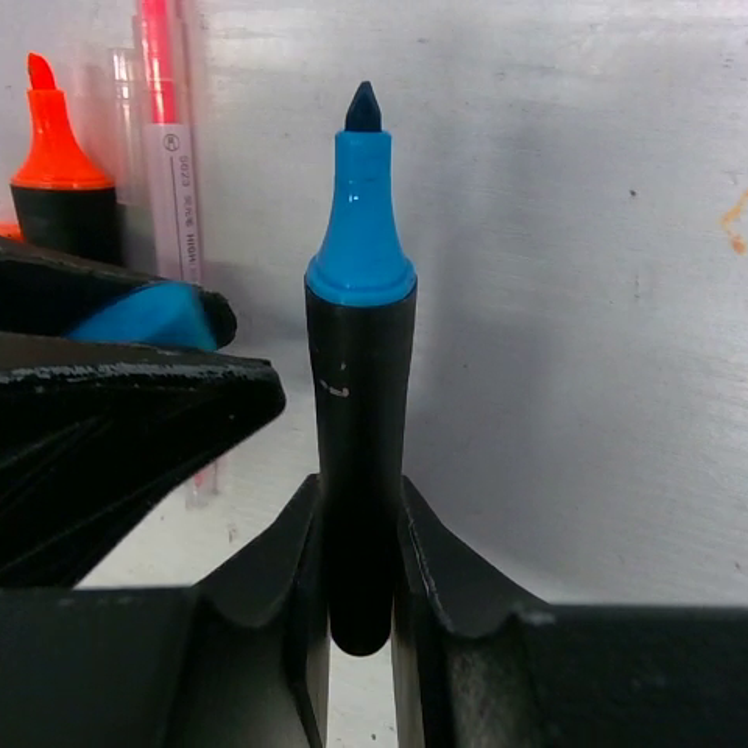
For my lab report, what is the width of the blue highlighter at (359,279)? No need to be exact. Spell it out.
fourteen millimetres
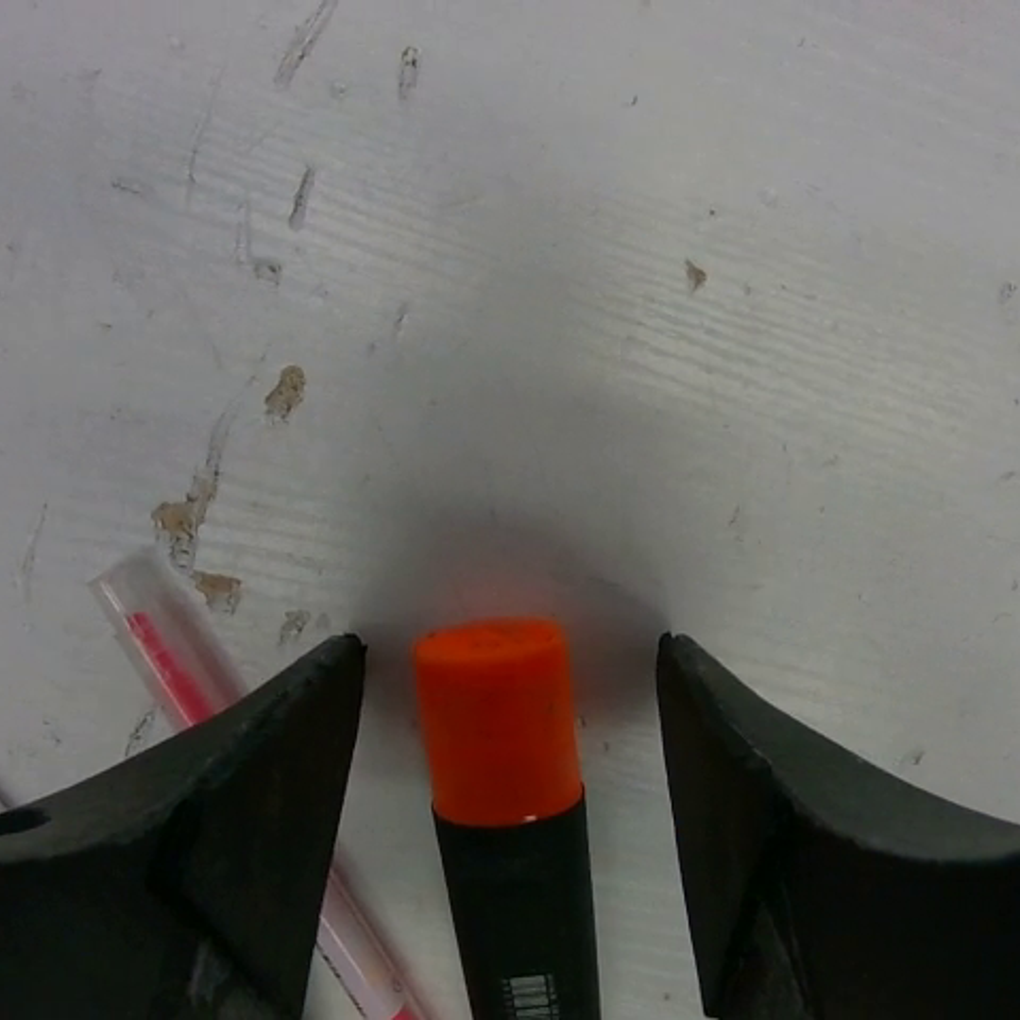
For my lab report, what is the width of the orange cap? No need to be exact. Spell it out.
twenty-five millimetres
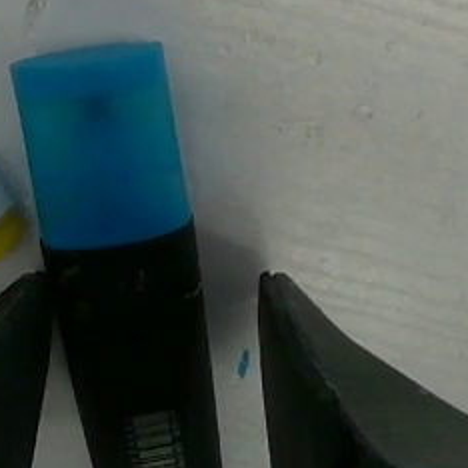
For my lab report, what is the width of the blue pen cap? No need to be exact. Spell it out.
twenty-five millimetres
